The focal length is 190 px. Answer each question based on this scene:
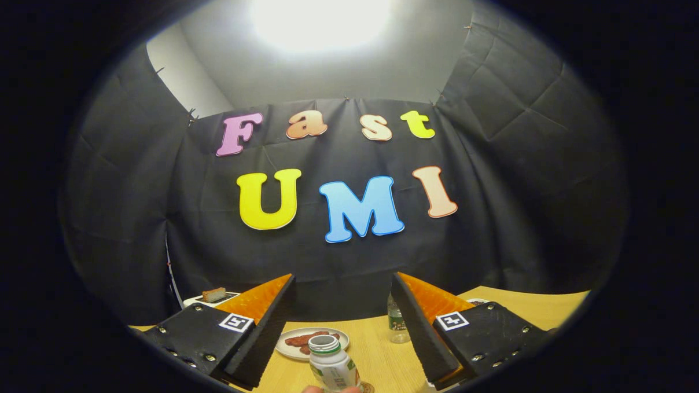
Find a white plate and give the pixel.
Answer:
(294, 353)

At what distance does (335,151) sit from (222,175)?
59.5 centimetres

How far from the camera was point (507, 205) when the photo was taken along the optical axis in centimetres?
68.2

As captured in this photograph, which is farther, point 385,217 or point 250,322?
point 385,217

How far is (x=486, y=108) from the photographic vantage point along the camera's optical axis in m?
0.76

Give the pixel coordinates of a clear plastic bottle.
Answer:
(398,326)

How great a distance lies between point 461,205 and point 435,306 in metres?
0.89

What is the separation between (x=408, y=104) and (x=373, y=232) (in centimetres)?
101.4

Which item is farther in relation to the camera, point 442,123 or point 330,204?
point 442,123

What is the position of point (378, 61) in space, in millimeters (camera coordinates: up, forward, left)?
(1440, 1313, -272)

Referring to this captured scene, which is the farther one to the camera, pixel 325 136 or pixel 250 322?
pixel 325 136

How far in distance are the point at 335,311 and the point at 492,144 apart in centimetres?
116.4

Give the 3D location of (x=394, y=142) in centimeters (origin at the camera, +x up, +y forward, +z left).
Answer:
(33.6, 96.4, -24.4)

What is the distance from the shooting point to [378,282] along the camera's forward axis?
0.66m

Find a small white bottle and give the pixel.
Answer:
[333, 365]

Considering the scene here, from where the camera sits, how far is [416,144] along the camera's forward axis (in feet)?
3.18

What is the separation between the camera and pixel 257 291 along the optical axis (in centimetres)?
10.3

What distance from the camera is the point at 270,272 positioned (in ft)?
2.11

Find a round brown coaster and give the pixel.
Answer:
(368,390)

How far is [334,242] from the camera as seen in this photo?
2.351 feet

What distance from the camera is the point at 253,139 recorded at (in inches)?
35.98

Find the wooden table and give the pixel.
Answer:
(376,346)
